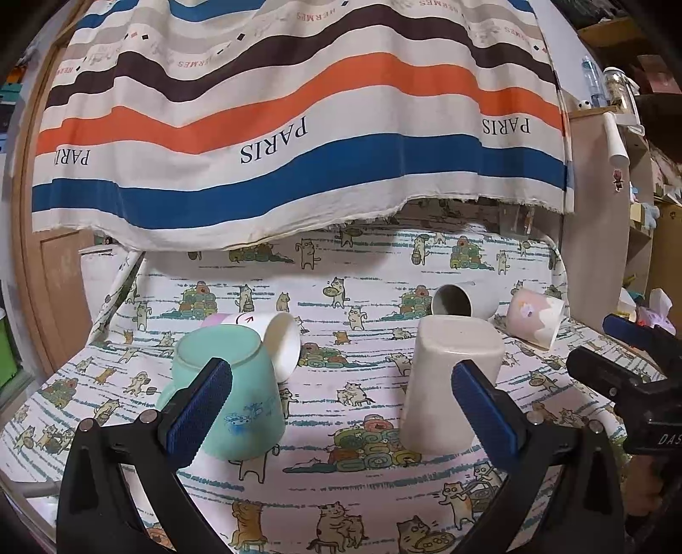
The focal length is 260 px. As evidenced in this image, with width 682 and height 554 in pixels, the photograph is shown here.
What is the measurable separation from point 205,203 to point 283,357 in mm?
251

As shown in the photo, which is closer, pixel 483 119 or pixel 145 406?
pixel 145 406

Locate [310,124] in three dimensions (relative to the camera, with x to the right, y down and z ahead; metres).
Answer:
(-0.040, -0.222, 0.311)

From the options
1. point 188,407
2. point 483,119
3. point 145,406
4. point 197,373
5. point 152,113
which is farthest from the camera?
point 483,119

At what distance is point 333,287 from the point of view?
444mm

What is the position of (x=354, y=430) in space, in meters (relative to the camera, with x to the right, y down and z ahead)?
(0.012, 0.130, 0.209)

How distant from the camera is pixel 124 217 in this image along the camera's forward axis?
31.9 cm

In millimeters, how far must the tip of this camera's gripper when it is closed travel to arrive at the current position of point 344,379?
172

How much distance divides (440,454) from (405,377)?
4.70 inches

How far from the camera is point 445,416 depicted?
162 millimetres

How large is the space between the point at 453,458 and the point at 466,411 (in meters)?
0.127

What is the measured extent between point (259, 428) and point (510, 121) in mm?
640

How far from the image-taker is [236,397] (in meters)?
0.156

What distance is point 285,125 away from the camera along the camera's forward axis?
33.8cm

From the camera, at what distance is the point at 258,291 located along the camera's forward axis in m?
0.426

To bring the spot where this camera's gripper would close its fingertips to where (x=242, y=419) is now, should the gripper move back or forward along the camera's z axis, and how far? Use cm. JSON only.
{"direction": "forward", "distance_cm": 2.9}

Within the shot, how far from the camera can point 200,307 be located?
41.0 centimetres

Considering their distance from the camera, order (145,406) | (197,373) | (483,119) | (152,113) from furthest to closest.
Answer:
(483,119) > (152,113) > (145,406) > (197,373)

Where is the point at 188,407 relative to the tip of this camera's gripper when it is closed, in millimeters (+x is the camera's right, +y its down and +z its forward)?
(-51, 7, -60)

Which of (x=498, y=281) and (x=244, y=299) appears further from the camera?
(x=498, y=281)

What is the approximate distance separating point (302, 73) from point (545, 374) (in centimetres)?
58.0

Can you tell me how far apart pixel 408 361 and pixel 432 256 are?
215mm

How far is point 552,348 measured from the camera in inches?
12.60

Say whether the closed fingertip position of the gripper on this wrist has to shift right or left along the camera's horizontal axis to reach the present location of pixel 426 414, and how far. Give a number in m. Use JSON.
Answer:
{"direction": "right", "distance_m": 0.063}

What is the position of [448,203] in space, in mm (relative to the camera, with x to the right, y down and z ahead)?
(271, -204, 594)

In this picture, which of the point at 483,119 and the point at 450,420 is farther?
the point at 483,119

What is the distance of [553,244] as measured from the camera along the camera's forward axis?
480 mm
